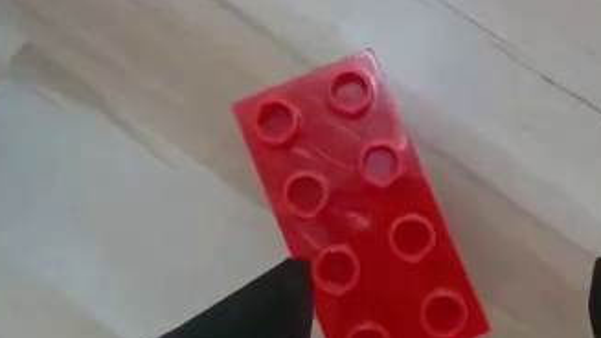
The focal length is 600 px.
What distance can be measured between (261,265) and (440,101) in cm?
5.7

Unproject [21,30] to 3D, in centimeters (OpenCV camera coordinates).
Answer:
(-6.7, -3.4, 15.7)

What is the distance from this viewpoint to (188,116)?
5.84 inches

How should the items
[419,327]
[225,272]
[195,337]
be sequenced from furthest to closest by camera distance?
[225,272]
[419,327]
[195,337]

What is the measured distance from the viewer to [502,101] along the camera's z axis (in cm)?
13.6

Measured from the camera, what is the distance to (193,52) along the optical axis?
150 millimetres

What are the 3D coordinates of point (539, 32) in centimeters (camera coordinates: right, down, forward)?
(5.8, -3.3, 13.7)

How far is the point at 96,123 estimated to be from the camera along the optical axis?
0.15 metres

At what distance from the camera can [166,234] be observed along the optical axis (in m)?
0.15

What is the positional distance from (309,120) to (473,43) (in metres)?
0.05

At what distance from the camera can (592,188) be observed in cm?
13.1

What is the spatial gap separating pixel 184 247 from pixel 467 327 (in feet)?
0.23

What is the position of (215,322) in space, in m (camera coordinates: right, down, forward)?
(-0.011, 0.020, 0.080)

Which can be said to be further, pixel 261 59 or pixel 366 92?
pixel 261 59

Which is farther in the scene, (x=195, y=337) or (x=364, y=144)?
(x=364, y=144)

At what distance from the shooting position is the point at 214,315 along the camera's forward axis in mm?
83

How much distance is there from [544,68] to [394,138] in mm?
47

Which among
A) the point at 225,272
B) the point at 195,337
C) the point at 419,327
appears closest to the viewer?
the point at 195,337

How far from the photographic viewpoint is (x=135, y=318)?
0.475 feet

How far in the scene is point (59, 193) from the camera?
5.95 inches

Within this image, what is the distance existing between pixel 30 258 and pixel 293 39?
81 mm

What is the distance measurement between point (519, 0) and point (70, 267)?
4.89 inches

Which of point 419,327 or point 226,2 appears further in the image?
point 226,2
